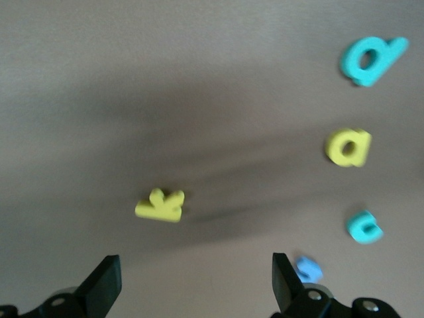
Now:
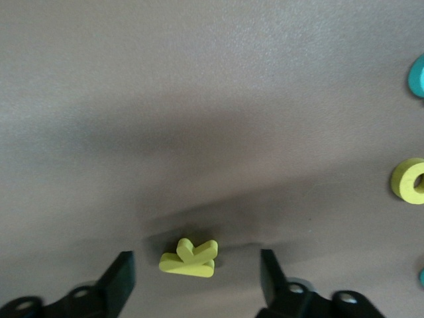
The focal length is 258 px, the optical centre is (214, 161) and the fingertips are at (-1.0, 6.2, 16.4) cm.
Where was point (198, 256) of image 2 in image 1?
[167, 203]
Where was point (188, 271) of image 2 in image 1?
[159, 216]
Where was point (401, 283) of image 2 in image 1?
[331, 229]
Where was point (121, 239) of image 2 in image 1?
[102, 188]
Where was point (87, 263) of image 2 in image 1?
[74, 209]
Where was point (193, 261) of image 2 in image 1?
[163, 208]
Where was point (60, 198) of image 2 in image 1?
[50, 152]
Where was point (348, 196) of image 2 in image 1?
[291, 158]
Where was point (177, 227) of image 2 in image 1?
[150, 178]
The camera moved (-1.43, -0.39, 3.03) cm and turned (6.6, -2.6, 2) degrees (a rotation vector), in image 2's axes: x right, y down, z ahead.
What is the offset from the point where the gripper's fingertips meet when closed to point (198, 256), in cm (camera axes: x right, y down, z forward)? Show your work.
Match in image 1: (167, 203)
Lens distortion: small
Without the rotation = (167, 203) rotated by (-6.6, 2.6, -2) degrees = (180, 235)
Shift in y = 235 - 256 = -21 px
Pixels from centre = 235 - 161 = 74 px
Depth = (focal length * move down - pixels from centre * move ahead) / shift = (258 * (-0.39) - 74 * 3.03) / (-21) = (-100.62 - 224.22) / (-21) = -324.84 / (-21) = 15.5 cm
Right of the camera = (x - centre x) * depth / focal length = (198 - 214) * 15.5 / 258 = -1.0 cm
Down from the camera = (y - centre y) * depth / focal length = (256 - 161) * 15.5 / 258 = 5.7 cm
Offset = (right, down, depth) - fingertips = (-1.0, 5.7, 15.5) - (-1.0, 6.2, 16.4) = (0.0, -0.5, -0.9) cm
If I closed now, would that point be between the fingertips? yes
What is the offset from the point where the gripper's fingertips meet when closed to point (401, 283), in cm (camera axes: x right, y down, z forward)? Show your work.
Match in image 1: (331, 229)
Lens distortion: small
Without the rotation = (331, 229) rotated by (-6.6, 2.6, -2) degrees = (353, 259)
Shift in x = 353 - 401 = -48 px
Pixels from centre = 353 - 214 = 139 px
Depth = (focal length * move right - pixels from centre * move ahead) / shift = (258 * (-1.43) - 139 * 3.03) / (-48) = (-368.94 - 421.17) / (-48) = -790.11 / (-48) = 16.5 cm
Right of the camera ≈ 12.1 cm
Down from the camera ≈ 7.9 cm
Offset = (right, down, depth) - fingertips = (12.1, 7.9, 16.5) - (-1.0, 6.2, 16.4) = (13.1, 1.7, 0.1) cm
If I closed now, would that point be between the fingertips? no
